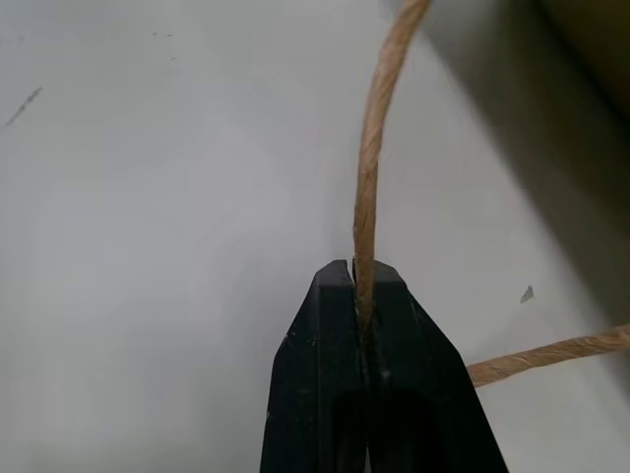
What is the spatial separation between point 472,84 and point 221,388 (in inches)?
4.95

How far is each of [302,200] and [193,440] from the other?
0.063m

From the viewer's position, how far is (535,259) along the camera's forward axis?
11.5 cm

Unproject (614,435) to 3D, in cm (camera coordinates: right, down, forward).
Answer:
(7.7, 5.0, 9.6)

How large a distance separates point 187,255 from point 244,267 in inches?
0.59

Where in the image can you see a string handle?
(380, 127)

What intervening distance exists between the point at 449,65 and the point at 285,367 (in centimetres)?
12.1

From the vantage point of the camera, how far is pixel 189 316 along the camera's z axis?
9.4 cm

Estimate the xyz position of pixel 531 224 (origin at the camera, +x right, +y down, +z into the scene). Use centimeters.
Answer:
(6.9, -0.3, 12.0)

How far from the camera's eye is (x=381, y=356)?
0.063 metres

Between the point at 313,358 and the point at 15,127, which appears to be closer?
the point at 313,358

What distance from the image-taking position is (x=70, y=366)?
0.292 feet

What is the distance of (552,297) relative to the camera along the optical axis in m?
0.110

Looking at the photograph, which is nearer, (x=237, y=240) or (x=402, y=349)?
(x=402, y=349)

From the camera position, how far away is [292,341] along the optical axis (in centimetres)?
6.8

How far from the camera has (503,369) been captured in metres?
0.093

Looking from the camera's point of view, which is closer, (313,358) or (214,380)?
(313,358)

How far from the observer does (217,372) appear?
89mm
